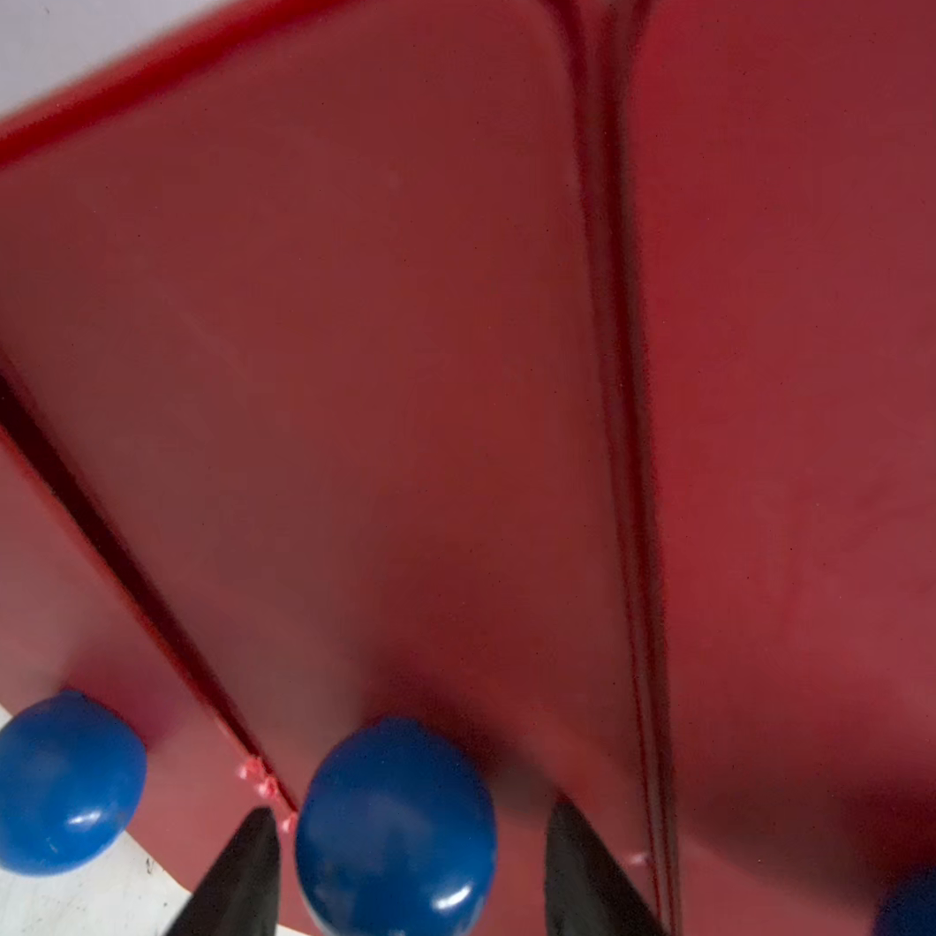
From the camera, how far is the blue knob @ <63, 766>, in cm?
Roughly 10.8 cm.
Is the gripper's aim off the blue knob @ <63, 766> by no more than 3.4 cm?
no
